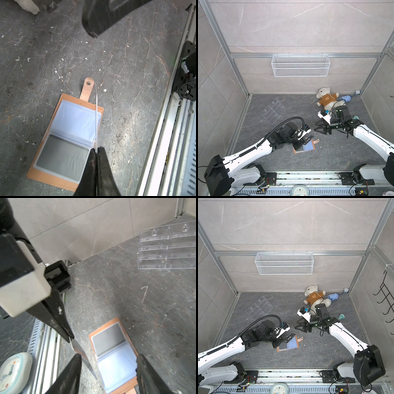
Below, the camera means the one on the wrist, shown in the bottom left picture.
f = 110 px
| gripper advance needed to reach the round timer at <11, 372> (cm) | 12.6 |
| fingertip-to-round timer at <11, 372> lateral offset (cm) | left 27.3 |
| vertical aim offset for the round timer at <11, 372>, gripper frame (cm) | down 23.5 |
